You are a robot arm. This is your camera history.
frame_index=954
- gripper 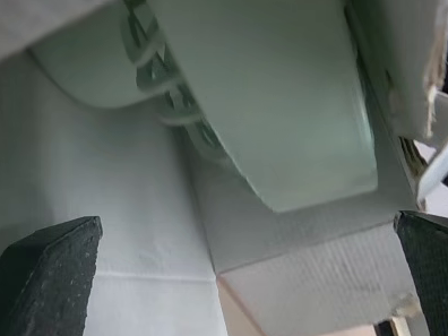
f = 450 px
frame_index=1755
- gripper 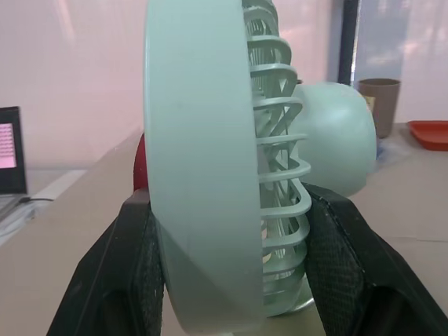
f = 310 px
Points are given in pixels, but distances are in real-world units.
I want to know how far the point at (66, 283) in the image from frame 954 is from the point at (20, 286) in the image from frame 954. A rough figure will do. 15 millimetres
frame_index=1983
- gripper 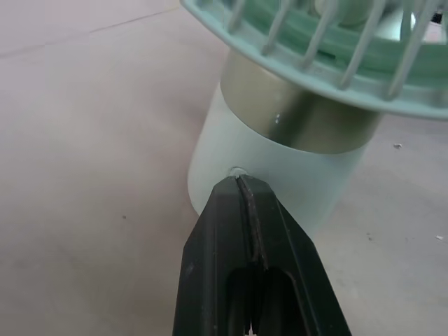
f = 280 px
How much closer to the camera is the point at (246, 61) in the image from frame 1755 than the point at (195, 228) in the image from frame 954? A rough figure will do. 136 millimetres
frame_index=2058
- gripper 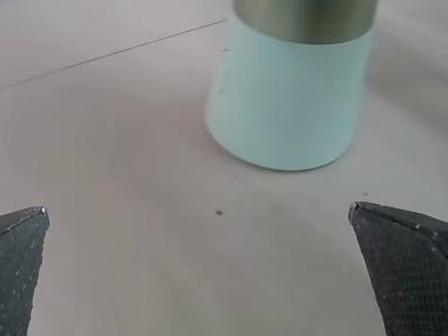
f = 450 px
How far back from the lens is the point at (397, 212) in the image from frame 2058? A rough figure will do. 94 millimetres
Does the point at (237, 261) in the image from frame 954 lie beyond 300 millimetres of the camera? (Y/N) N
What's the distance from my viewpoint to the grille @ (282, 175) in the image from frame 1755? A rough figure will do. 79 millimetres
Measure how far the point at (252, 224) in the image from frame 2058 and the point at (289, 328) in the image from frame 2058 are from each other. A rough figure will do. 56 millimetres
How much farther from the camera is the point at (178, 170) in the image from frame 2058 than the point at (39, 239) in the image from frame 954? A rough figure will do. 164 millimetres
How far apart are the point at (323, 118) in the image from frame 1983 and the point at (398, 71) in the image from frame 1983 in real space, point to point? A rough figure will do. 26 millimetres
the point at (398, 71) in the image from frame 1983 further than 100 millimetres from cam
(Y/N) N
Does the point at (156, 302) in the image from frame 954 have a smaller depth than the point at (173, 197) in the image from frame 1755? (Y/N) N
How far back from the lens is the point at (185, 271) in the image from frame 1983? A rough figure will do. 60 millimetres
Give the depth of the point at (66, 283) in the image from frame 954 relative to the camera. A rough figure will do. 78 millimetres
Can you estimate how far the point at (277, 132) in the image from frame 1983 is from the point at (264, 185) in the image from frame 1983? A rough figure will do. 21 millimetres
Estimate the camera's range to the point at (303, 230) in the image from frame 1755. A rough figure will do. 79 millimetres
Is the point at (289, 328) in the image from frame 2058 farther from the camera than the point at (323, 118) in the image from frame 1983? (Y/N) Y
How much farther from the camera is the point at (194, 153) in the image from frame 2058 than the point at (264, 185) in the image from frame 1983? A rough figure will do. 166 millimetres
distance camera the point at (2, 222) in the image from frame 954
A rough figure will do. 98 millimetres
